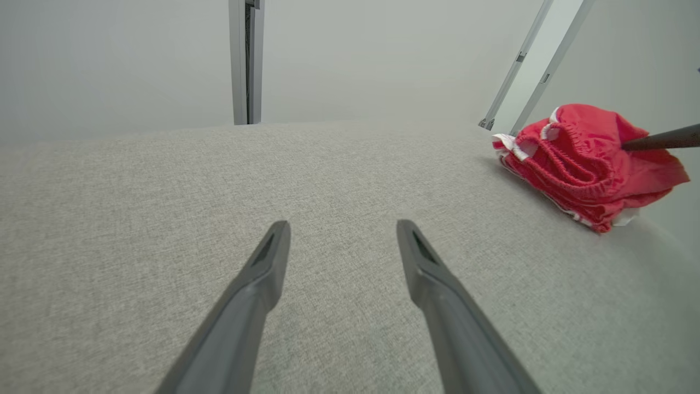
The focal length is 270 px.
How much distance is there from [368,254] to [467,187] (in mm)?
165

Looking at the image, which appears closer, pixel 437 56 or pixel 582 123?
pixel 582 123

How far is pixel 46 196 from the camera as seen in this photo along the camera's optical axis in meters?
0.173

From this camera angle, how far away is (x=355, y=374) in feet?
0.411

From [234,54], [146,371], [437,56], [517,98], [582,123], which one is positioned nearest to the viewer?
[146,371]

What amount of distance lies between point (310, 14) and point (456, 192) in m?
0.518

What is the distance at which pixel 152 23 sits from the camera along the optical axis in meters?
0.417

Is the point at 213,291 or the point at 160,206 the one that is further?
the point at 160,206

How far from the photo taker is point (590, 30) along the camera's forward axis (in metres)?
0.771

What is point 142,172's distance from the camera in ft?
0.704

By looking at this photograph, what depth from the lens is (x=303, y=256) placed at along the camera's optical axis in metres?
0.172

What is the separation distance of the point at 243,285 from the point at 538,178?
0.362 metres

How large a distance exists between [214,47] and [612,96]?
104.7 centimetres

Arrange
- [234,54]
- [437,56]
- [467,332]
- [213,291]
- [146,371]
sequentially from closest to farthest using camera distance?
[467,332] < [146,371] < [213,291] < [234,54] < [437,56]

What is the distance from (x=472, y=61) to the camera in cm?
87.9

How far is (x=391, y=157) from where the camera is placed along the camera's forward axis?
1.024 feet

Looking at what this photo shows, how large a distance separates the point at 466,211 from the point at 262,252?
0.215 m

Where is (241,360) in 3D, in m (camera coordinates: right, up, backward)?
(-0.024, -0.035, -0.061)

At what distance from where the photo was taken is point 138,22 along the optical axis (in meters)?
0.406

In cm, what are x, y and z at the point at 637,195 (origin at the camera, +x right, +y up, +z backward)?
(32.0, 1.4, -28.2)

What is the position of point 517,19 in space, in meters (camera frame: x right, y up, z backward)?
(0.562, 0.629, -0.865)

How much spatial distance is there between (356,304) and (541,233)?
21.1 centimetres

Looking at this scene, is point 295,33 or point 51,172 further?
point 295,33
